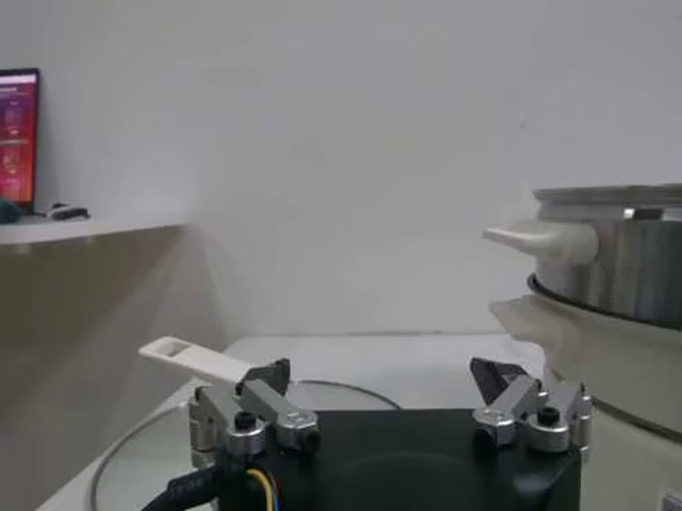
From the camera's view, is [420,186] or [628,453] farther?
[420,186]

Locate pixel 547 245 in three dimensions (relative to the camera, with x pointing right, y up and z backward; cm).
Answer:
(12.4, 0.6, -26.7)

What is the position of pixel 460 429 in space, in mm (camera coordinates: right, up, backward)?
(42, -61, -158)

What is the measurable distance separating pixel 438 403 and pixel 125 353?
24.07 inches

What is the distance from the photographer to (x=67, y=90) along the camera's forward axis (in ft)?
2.665

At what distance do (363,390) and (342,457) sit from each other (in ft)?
1.316

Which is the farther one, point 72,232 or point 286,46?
point 286,46

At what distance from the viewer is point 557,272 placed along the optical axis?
0.284m

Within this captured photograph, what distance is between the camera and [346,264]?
2.486ft

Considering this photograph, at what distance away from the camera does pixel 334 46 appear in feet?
2.373

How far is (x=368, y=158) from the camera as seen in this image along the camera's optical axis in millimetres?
732

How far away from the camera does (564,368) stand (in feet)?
0.921

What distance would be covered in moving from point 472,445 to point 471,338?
587mm

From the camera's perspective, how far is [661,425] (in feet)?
0.739

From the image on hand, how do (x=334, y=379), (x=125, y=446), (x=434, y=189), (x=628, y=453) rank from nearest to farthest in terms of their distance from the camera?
(x=628, y=453) < (x=125, y=446) < (x=334, y=379) < (x=434, y=189)

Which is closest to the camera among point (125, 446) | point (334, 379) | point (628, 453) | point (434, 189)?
point (628, 453)

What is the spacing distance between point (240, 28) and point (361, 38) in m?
0.199

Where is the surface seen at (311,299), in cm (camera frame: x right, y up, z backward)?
(-4.9, -7.4, -77.5)

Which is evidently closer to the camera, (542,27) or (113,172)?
(542,27)

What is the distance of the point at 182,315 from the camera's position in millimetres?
821

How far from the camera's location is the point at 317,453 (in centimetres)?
14.8

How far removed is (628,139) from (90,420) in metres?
1.050

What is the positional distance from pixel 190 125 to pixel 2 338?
0.559m
